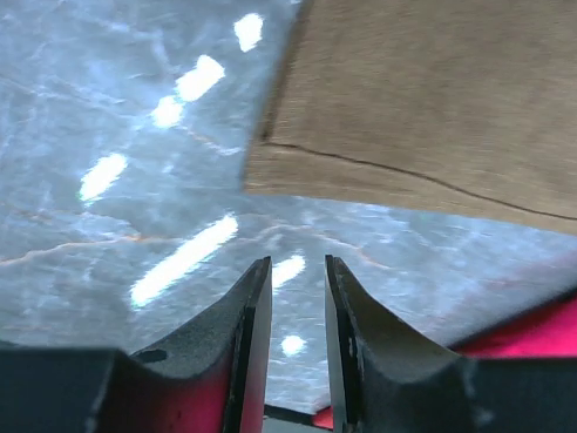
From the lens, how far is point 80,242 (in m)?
0.209

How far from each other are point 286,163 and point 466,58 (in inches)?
3.04

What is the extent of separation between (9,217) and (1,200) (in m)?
0.011

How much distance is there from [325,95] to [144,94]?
0.063 m

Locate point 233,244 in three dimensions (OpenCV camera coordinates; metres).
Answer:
(-0.026, 0.014, 0.224)

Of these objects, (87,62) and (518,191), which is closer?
(87,62)

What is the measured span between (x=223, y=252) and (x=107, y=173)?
0.231 feet

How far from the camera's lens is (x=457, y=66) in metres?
0.162

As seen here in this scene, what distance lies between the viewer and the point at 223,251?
0.744 feet

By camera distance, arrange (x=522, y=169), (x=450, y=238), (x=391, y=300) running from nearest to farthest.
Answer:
(x=522, y=169), (x=450, y=238), (x=391, y=300)

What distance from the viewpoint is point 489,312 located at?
31.8 centimetres

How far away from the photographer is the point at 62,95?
153mm

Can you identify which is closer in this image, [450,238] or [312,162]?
[312,162]

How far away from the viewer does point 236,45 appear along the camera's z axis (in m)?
0.147

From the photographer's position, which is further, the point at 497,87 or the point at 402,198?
the point at 402,198

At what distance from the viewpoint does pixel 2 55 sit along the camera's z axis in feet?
0.461

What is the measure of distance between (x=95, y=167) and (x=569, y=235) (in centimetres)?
25.1

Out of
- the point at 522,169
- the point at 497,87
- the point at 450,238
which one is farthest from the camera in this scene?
the point at 450,238

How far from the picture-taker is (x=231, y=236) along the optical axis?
219 millimetres

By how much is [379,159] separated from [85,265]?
0.481ft

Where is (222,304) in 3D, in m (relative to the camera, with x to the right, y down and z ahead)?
(-0.015, 0.020, 0.105)

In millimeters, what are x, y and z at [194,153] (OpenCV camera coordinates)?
(-36, -24, 178)

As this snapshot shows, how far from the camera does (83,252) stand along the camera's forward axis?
8.43 inches
